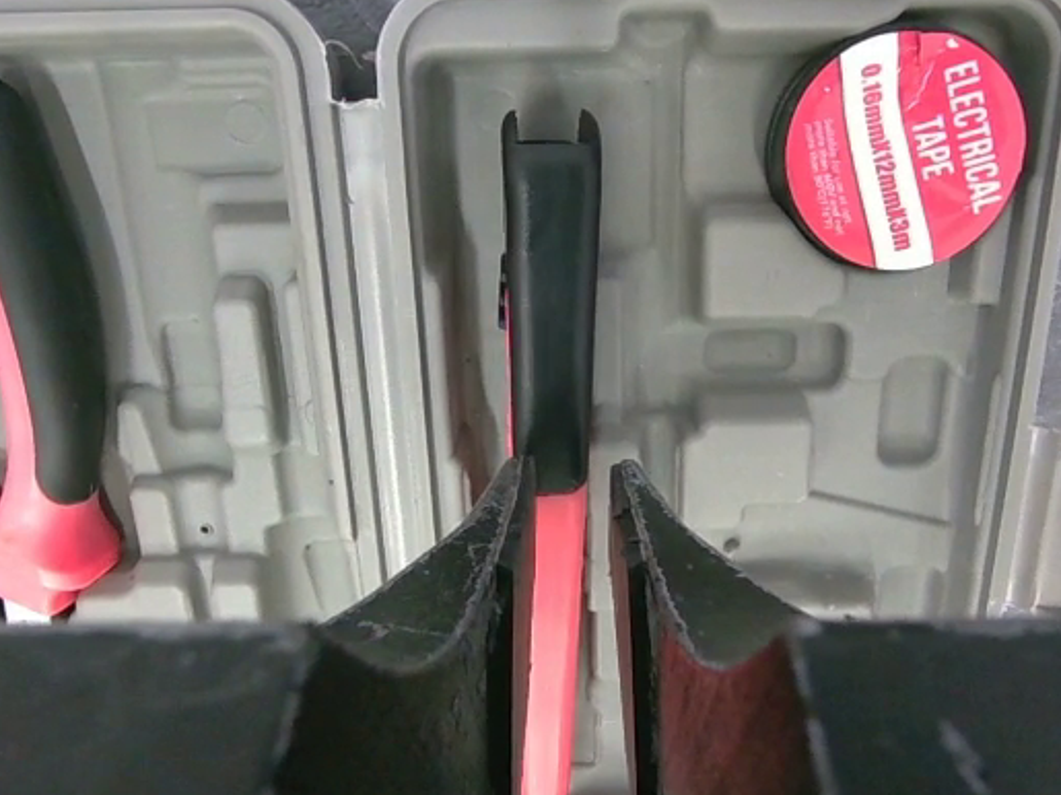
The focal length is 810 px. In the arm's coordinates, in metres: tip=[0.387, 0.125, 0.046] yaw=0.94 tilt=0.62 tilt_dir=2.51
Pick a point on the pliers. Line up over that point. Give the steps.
Pliers: at (44, 534)
Where the gripper would land: (572, 474)
Error right in the picture ≈ -0.107 m
Error up in the picture ≈ -0.013 m
Picture right, in the arm's axes = (cos(yaw), sin(yaw)) = (cos(0.94), sin(0.94)) = (0.590, 0.808)
Picture up, in the arm's axes = (-sin(yaw), cos(yaw)) = (-0.808, 0.590)
Move = error right · picture right + error up · picture up = -0.107 · (0.590, 0.808) + (-0.013) · (-0.808, 0.590) = (-0.053, -0.094) m
Target = tip + move = (0.387, 0.125) + (-0.053, -0.094) = (0.334, 0.031) m
Length of the move = √((-0.053)² + (-0.094)²) = 0.108 m
Lined up to begin with (within 0.02 m)? 0.108 ≥ 0.02, so no
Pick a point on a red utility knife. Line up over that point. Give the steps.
Red utility knife: at (553, 176)
Where the gripper would land: (572, 474)
Error right in the picture ≈ -0.003 m
Error up in the picture ≈ 0.055 m
Picture right, in the arm's axes = (cos(yaw), sin(yaw)) = (cos(0.94), sin(0.94)) = (0.590, 0.808)
Picture up, in the arm's axes = (-sin(yaw), cos(yaw)) = (-0.808, 0.590)
Move = error right · picture right + error up · picture up = -0.003 · (0.590, 0.808) + 0.055 · (-0.808, 0.590) = (-0.046, 0.030) m
Target = tip + move = (0.387, 0.125) + (-0.046, 0.030) = (0.341, 0.155) m
Length of the move = √((-0.046)² + 0.030²) = 0.055 m
Lined up to begin with (within 0.02 m)? 0.055 ≥ 0.02, so no
